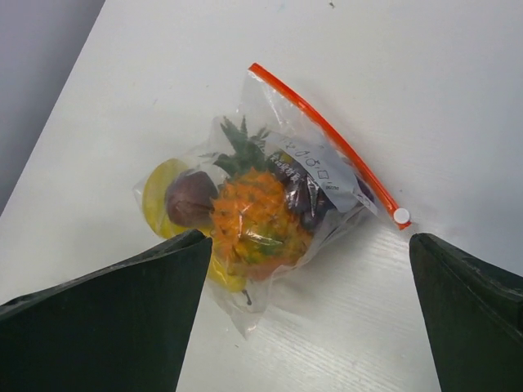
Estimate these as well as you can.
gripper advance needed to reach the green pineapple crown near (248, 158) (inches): 7.1
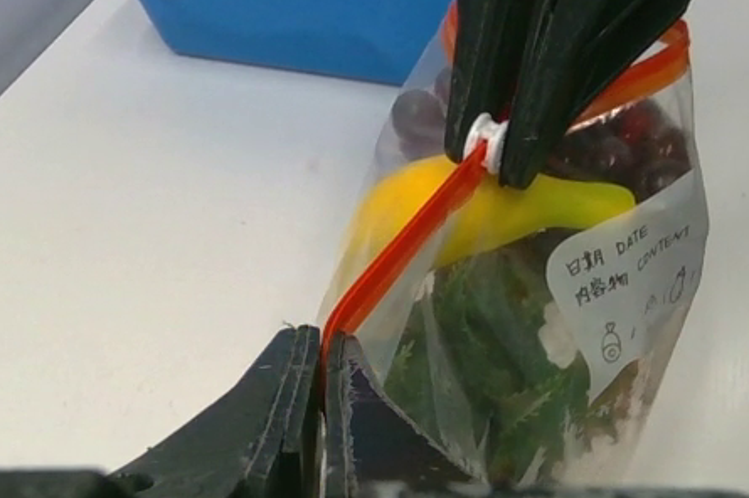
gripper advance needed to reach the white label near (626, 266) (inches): 2.5
